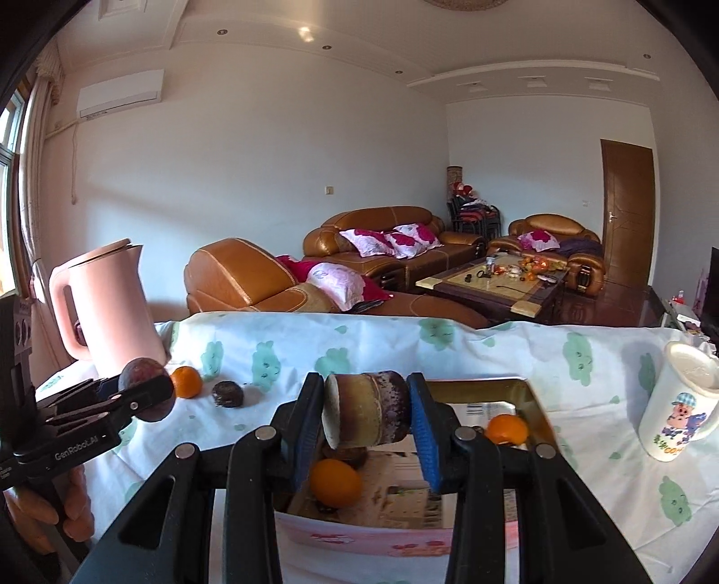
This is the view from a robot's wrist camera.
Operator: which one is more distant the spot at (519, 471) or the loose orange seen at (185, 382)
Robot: The loose orange seen at (185, 382) is further away.
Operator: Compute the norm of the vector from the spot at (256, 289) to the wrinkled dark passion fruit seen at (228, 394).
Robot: I get 36.6 inches.
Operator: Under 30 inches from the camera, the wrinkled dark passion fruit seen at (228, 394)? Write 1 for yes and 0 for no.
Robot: 1
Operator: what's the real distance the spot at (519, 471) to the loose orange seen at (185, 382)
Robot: Roughly 14.0 inches in a straight line.
